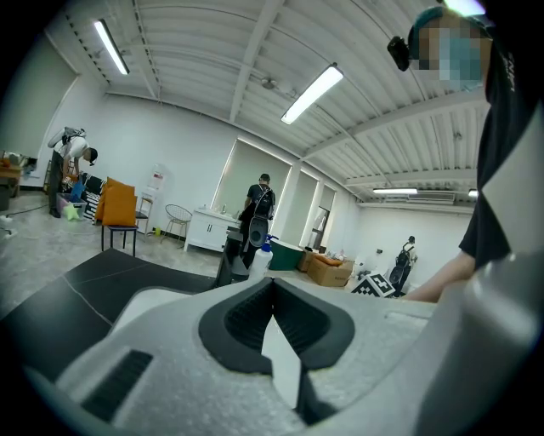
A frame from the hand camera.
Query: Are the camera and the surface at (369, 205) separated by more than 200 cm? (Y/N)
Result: Y
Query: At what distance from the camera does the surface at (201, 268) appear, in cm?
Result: 171.7 cm
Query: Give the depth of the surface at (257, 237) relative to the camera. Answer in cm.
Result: 198.0 cm
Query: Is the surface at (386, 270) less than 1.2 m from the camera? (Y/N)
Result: N
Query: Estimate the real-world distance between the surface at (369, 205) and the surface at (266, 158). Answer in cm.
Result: 390.0 cm
